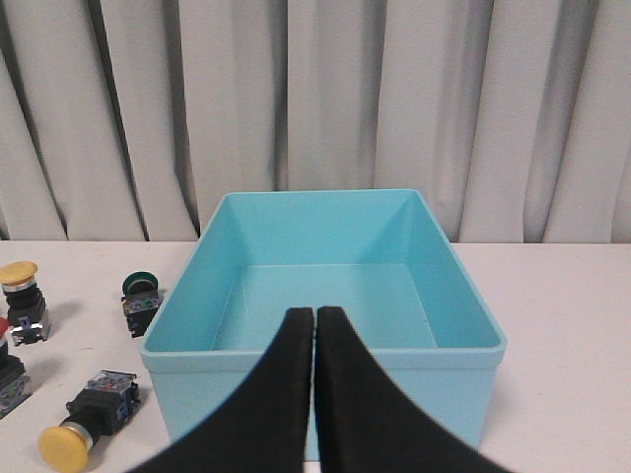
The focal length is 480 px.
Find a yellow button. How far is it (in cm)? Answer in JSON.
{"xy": [62, 445], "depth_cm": 33.7}
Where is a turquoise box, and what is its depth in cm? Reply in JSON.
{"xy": [371, 253], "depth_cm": 60.9}
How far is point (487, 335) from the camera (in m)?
0.333
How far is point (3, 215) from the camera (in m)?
0.695
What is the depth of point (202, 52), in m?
0.557
